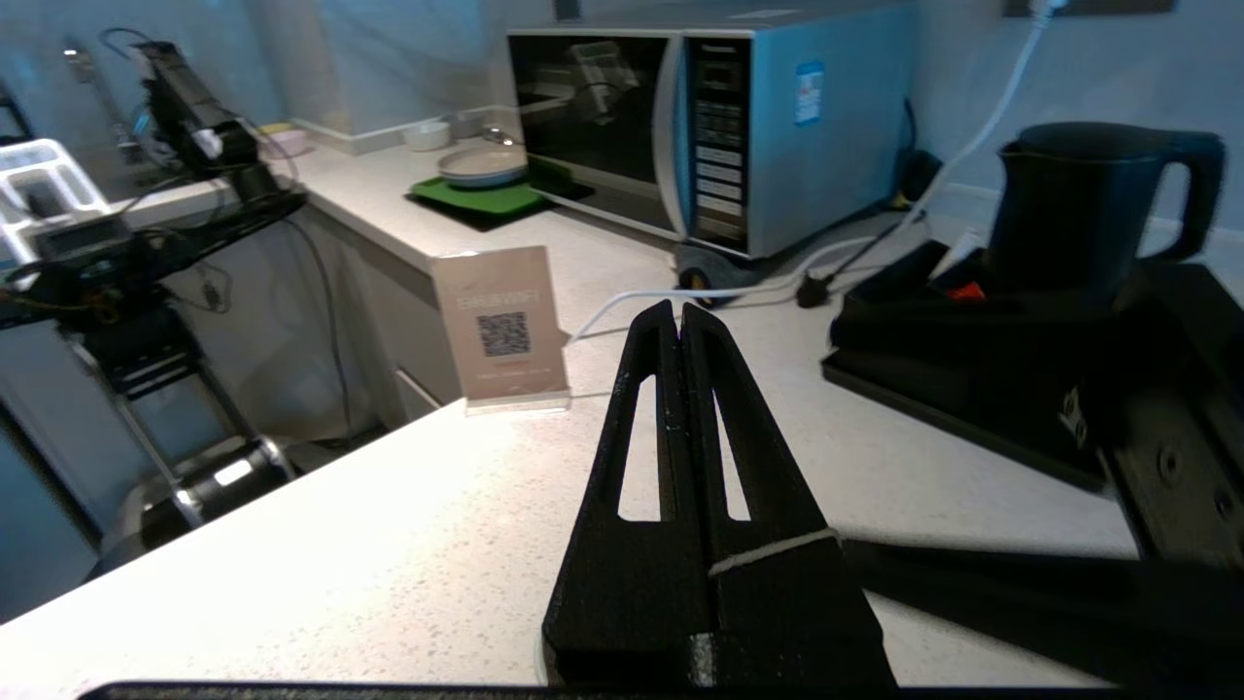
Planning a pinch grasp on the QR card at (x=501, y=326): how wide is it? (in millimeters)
101
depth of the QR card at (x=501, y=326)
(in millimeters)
575
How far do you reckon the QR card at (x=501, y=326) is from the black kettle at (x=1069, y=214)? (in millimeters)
523
